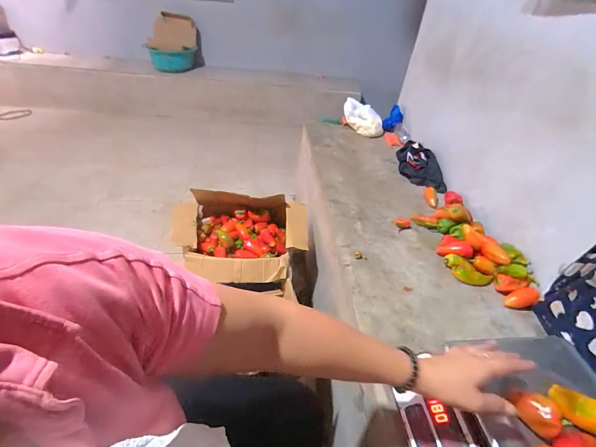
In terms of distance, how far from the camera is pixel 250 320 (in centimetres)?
32.2

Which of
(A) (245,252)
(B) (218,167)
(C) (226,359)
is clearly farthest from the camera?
(B) (218,167)

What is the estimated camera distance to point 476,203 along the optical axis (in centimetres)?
92.5

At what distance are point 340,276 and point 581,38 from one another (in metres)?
0.70

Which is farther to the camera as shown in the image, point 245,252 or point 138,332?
point 245,252

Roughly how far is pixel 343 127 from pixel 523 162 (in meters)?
0.82

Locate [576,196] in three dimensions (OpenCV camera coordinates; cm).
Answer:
(59.6, -5.9, 65.0)

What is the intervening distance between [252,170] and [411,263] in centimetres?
146.7

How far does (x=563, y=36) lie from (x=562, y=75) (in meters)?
0.08

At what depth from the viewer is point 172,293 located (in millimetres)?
245

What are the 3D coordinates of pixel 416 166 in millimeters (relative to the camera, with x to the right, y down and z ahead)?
(428, -204, 1094)

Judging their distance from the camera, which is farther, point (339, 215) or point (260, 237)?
point (260, 237)

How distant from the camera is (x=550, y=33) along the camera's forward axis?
2.210 feet

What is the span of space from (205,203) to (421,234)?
29.26 inches

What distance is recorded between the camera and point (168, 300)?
0.24 meters

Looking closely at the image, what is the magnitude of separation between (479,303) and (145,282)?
73.9 cm

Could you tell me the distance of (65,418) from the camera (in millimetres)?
151

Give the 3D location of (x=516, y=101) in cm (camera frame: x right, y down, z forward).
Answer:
(56.7, -31.8, 79.0)

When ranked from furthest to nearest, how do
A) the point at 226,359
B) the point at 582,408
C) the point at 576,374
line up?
1. the point at 576,374
2. the point at 582,408
3. the point at 226,359

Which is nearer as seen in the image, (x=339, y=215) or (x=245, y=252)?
(x=339, y=215)

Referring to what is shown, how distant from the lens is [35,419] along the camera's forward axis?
0.15 metres

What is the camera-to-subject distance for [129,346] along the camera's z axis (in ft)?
0.67

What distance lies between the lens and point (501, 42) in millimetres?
812
